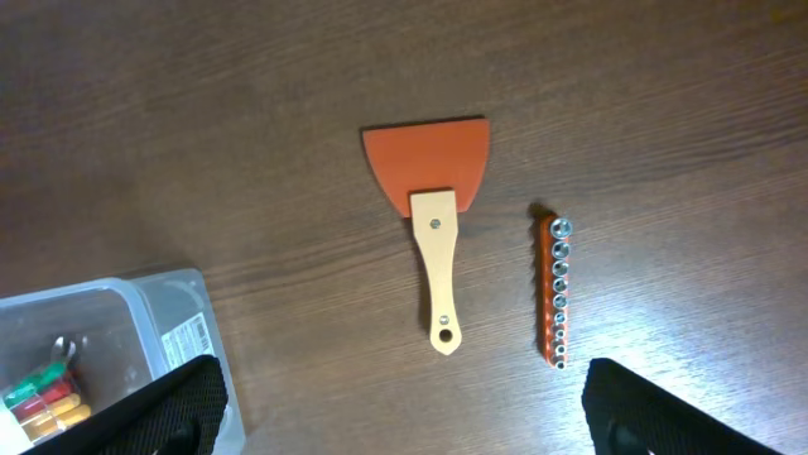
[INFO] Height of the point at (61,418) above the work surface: 1.3 inches
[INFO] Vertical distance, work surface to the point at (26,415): 1.6 inches
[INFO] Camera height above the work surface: 13.1 inches
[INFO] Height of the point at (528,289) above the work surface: 0.0 inches
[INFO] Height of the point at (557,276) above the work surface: 0.6 inches
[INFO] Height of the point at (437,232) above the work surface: 0.7 inches
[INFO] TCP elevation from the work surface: 9.5 inches
